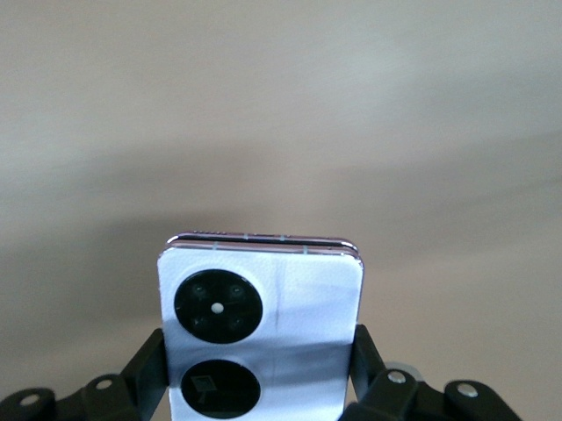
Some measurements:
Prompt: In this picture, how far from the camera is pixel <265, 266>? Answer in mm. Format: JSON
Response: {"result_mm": 117}

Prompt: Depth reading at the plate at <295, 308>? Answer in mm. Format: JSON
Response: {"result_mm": null}

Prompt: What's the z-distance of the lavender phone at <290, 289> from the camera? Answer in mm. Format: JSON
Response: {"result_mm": 120}

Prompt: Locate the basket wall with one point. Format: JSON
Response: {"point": null}

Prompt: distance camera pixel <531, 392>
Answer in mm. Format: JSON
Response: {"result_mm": 354}

